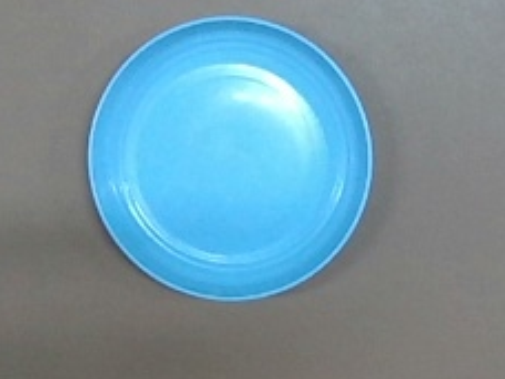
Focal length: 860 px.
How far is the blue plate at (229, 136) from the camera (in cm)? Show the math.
Physical span ≈ 19.5 cm
Edges: (230, 18), (230, 300)
Span in pixels = 300 - 18 = 282 px
Distance from the camera = focal length × physical span / span in pixels = 860 × 19.5 / 282 = 59.5 cm
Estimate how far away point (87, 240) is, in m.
0.631
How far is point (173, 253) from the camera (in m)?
0.622
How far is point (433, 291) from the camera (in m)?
0.630
